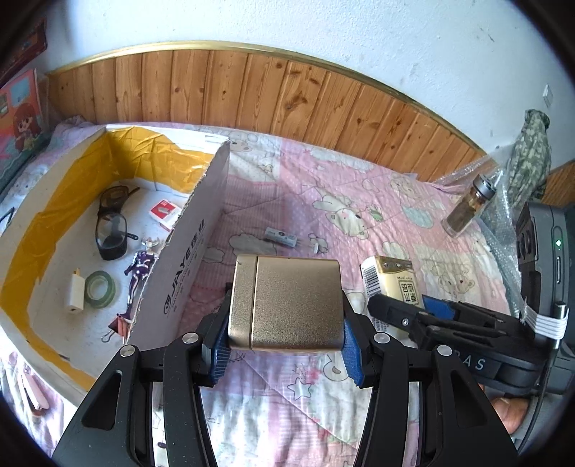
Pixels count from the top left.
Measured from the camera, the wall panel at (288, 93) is 44.9 centimetres away.
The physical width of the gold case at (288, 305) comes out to 5.1 centimetres.
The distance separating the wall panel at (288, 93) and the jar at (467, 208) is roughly 53.8 centimetres.
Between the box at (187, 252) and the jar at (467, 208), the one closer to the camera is the box.
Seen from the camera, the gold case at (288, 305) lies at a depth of 9.4 centimetres.
